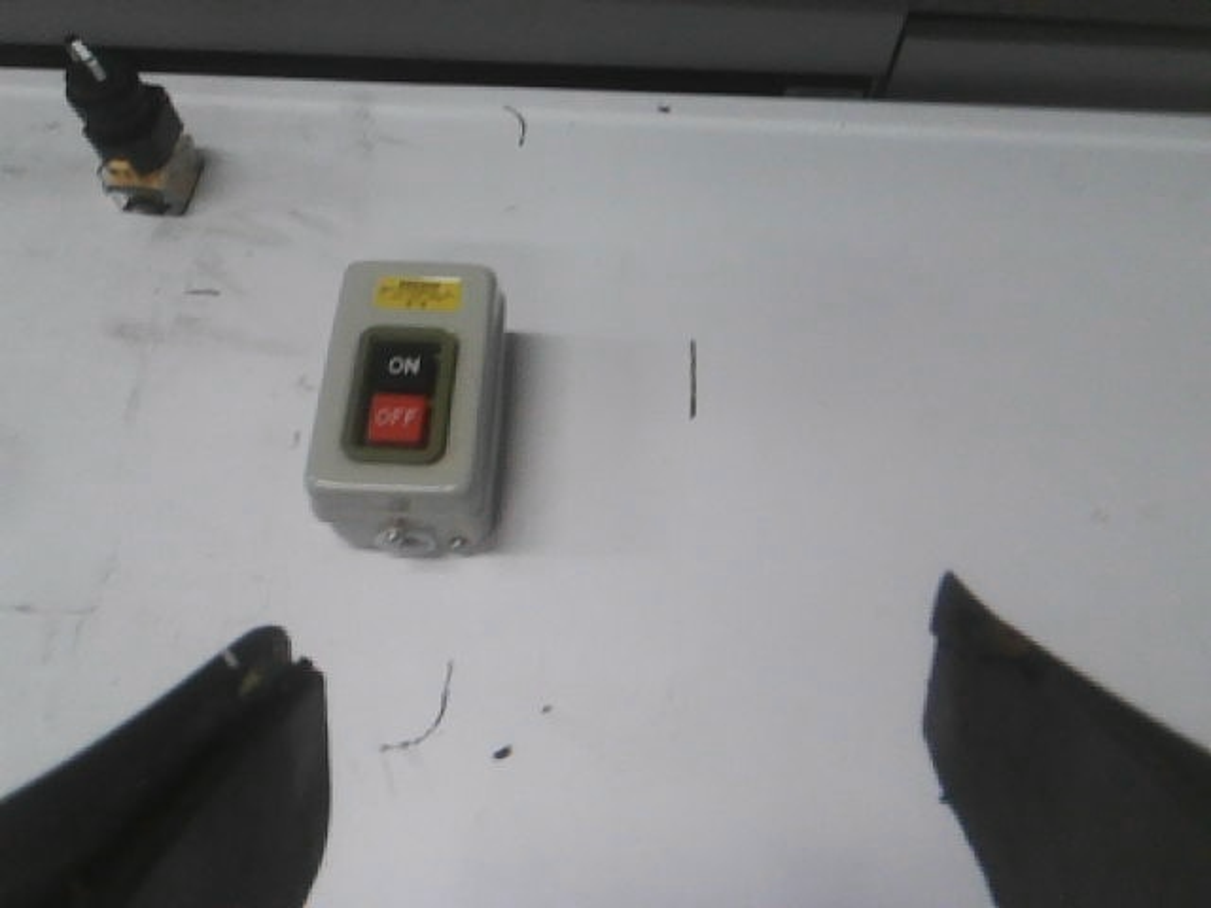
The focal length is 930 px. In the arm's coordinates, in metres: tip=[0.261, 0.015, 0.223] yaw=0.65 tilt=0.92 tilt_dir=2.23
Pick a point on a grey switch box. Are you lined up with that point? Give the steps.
Grey switch box: pixel (405, 436)
Spot straight below the gripper: (637, 886)
Offset right in the picture ≈ -0.070 m
Offset up in the picture ≈ 0.126 m
Picture right, in the arm's axes = (cos(yaw), sin(yaw)) = (cos(0.65), sin(0.65)) = (0.796, 0.605)
Picture up, in the arm's axes = (-sin(yaw), cos(yaw)) = (-0.605, 0.796)
Move = offset right × picture right + offset up × picture up = -0.070 × (0.796, 0.605) + 0.126 × (-0.605, 0.796) = (-0.132, 0.058) m
Goal = tip + move = (0.261, 0.015) + (-0.132, 0.058) = (0.129, 0.073) m
Distance to move = √((-0.132)² + 0.058²) = 0.144 m
Lined up (within 0.02 m)? 0.144 ≥ 0.02, so no
